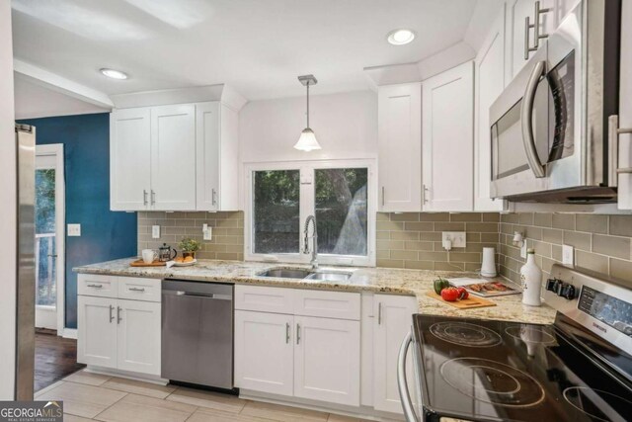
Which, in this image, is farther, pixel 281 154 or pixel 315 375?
pixel 281 154

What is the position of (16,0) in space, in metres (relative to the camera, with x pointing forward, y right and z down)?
(1.52, -1.46, -1.02)

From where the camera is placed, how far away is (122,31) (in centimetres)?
180

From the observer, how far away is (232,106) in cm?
279

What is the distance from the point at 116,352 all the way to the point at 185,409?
808 mm

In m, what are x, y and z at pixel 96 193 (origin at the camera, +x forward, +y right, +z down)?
(3.20, -2.25, -0.18)

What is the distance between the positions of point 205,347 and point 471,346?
1.86 metres

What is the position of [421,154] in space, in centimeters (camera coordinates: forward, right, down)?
(220, 74, -40)

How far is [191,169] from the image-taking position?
8.86 feet

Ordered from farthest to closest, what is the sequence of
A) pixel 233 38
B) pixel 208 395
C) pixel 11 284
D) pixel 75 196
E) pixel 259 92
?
pixel 75 196, pixel 259 92, pixel 208 395, pixel 233 38, pixel 11 284

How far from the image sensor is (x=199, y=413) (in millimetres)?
2082

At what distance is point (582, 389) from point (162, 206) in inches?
114

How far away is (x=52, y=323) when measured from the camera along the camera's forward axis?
344 cm

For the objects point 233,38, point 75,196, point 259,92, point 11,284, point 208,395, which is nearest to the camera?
point 11,284

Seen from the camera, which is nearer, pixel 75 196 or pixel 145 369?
pixel 145 369

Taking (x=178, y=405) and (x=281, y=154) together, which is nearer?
(x=178, y=405)

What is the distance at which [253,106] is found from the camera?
115 inches

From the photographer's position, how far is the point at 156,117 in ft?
9.06

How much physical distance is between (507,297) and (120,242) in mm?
3359

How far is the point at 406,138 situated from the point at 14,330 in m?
2.31

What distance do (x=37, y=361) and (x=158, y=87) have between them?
2618 mm

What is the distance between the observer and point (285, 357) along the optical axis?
2.15 m

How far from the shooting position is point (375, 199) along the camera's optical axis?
2631mm
